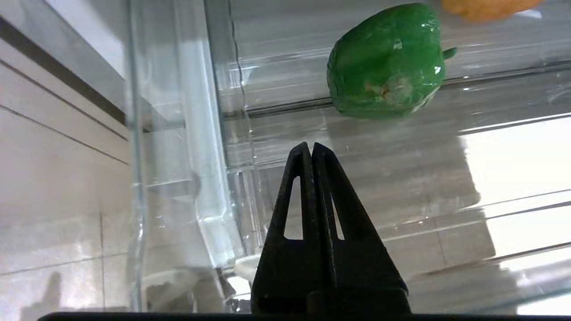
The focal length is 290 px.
Estimate depth: the fridge drawer located at (410, 184). Answer in cm. Tell me briefly.
Maybe 31.8 cm.
What's the distance from my viewpoint to the surface at (448, 146)? Answer in cm. Tell me briefly.
Estimated at 32.5 cm.
How far does the camera sit from the surface at (231, 34)? Answer in cm. Tell me briefly.
28.6 cm, roughly.
how far away is the surface at (464, 94) from the fridge drawer located at (410, 184)
Answer in cm. Tell me briefly.
12.6 cm or so.
